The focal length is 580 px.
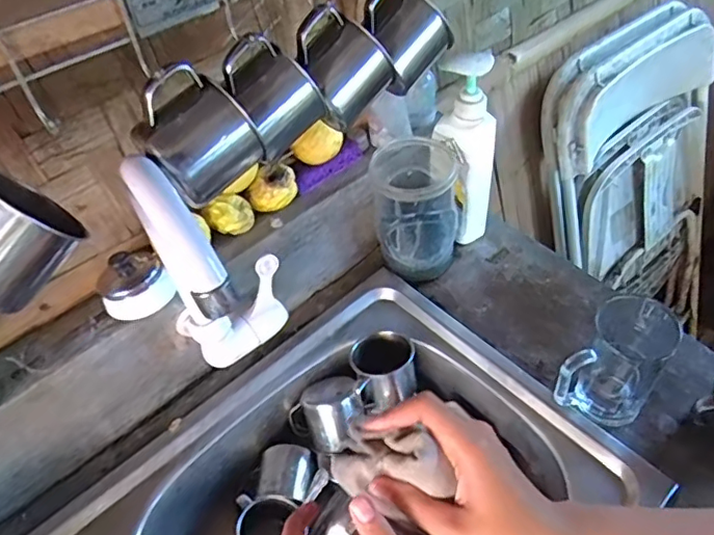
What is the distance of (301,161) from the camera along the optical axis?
2.225 ft

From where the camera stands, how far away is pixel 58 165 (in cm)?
56.6

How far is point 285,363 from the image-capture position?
68.0 centimetres

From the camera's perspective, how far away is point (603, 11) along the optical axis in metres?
0.993

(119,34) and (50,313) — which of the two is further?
(50,313)

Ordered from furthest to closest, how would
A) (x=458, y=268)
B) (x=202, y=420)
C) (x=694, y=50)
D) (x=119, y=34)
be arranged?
1. (x=694, y=50)
2. (x=458, y=268)
3. (x=202, y=420)
4. (x=119, y=34)

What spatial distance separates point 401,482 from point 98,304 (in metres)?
0.394

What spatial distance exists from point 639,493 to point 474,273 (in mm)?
316

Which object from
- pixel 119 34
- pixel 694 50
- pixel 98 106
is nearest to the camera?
pixel 119 34

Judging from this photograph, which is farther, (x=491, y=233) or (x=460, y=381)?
(x=491, y=233)

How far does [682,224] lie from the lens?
3.853 feet

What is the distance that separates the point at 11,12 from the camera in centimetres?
34.0

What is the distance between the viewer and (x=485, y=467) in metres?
0.338

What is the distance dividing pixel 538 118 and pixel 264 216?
1.734 feet

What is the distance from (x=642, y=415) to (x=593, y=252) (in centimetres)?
54.6

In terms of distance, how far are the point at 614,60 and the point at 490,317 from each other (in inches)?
20.08

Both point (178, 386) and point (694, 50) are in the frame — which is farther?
point (694, 50)

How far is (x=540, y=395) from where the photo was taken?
1.938ft

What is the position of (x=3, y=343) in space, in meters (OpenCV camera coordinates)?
(-0.327, 0.071, 0.579)

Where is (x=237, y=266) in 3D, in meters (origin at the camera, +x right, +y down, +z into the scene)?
(-0.127, -0.001, 0.645)

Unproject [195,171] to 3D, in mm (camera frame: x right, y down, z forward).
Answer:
(-102, -61, 389)

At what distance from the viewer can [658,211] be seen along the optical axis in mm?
1084

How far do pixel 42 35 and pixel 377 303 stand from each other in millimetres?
453
